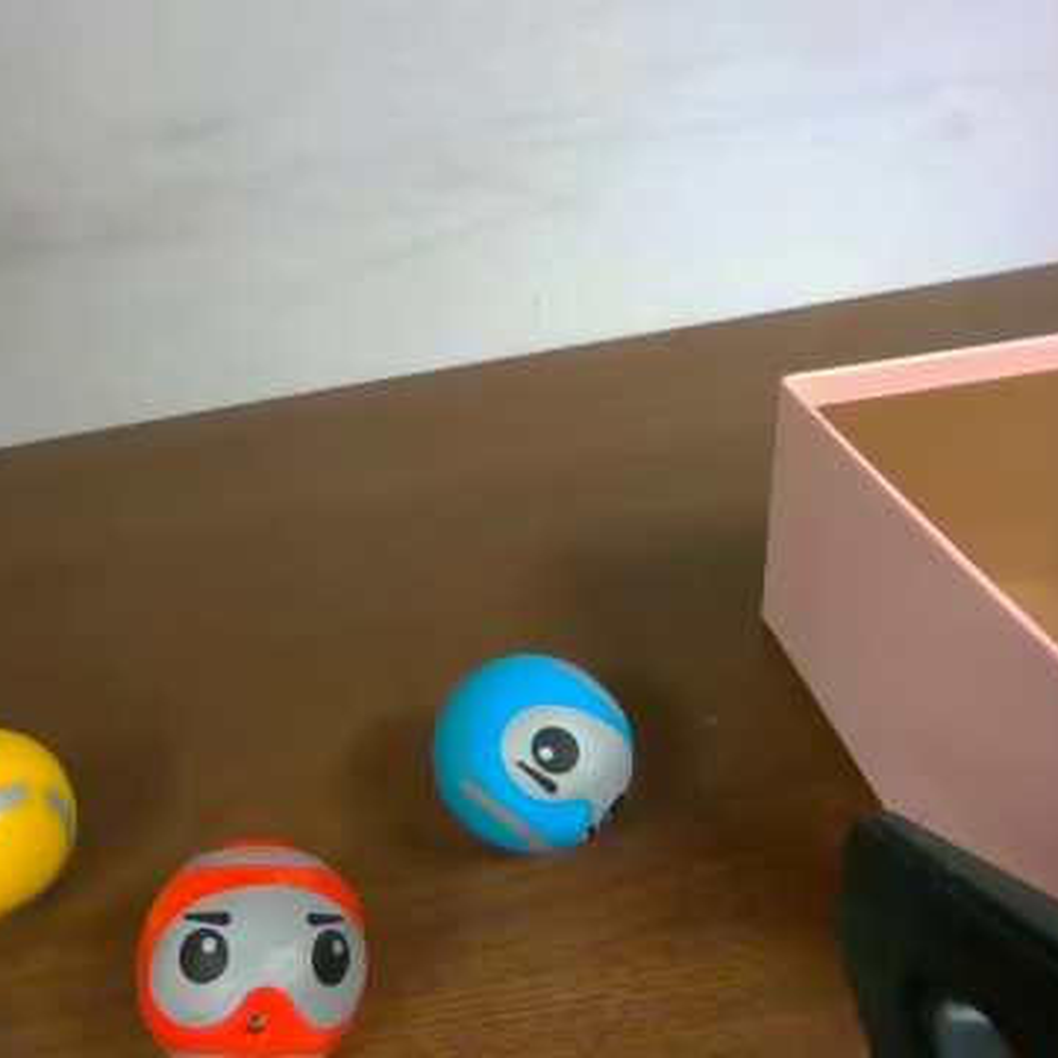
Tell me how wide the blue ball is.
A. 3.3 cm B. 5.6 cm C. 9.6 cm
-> B
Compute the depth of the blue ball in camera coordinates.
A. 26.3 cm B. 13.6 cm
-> A
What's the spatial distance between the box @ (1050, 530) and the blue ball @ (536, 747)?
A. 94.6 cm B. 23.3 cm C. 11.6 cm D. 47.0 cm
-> B
